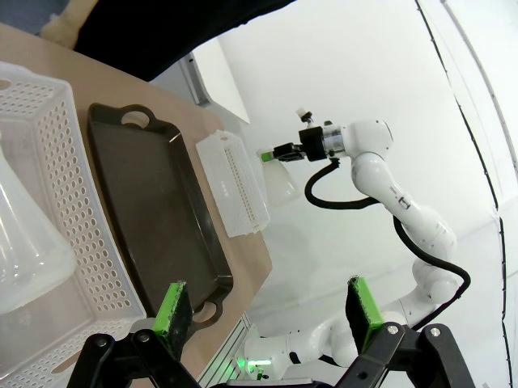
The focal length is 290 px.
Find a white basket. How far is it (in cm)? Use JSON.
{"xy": [236, 191], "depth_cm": 73.5}
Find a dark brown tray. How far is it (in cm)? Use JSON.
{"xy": [166, 236], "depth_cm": 49.9}
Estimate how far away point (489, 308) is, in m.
1.43
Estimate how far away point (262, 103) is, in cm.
157.5
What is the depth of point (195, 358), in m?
0.44
